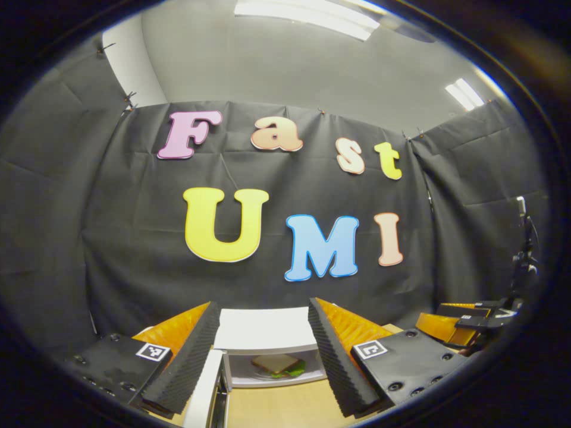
what is distance of pixel column 165, row 166 to the camera
A: 71.9 centimeters
B: 103.5 centimeters
Answer: A
Between pixel column 175, row 189 and pixel column 375, row 235, what's closest to the camera?
A: pixel column 375, row 235
B: pixel column 175, row 189
Answer: B
What's the camera's distance to pixel column 216, row 222?
A: 73.4 centimeters
B: 34.8 centimeters
Answer: A
Tell me the distance between the camera and the white microwave @ column 263, row 330.
A: 87.6 centimeters
B: 42.5 centimeters
Answer: B
is pixel column 234, row 106 nearer to camera compared to pixel column 386, row 101
A: No
B: Yes
Answer: B
How far is pixel column 330, row 179 from me, looking through this camera?
A: 52.4 centimeters
B: 91.0 centimeters
Answer: B
